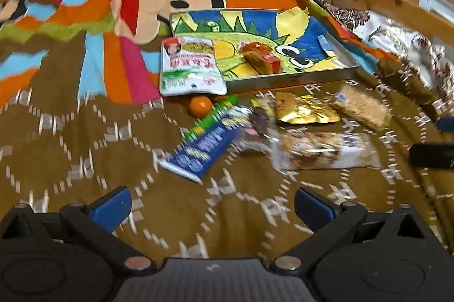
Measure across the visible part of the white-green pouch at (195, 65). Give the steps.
Real size: about 8.8 cm
Edge pixels: (161, 66), (217, 65)
Size in pixels = sqrt((217 - 161)^2 + (66 - 65)^2) = 56 px
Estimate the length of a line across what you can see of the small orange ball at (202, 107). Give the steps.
Real size: about 3.7 cm
Edge pixels: (187, 107), (213, 107)
Size in pixels = 213 - 187 = 26 px
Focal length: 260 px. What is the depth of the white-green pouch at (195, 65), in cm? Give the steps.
Depth = focal length * real size / size in pixels = 260 * 8.8 / 56 = 40.9 cm
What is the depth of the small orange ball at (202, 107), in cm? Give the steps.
Depth = focal length * real size / size in pixels = 260 * 3.7 / 26 = 37.0 cm
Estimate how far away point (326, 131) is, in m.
0.344
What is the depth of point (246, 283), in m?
0.052
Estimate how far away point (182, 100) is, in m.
0.382
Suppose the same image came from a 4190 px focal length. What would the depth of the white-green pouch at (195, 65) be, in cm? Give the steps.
Depth = focal length * real size / size in pixels = 4190 * 8.8 / 56 = 658.4 cm
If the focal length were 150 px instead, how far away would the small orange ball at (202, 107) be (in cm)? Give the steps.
Depth = focal length * real size / size in pixels = 150 * 3.7 / 26 = 21.3 cm
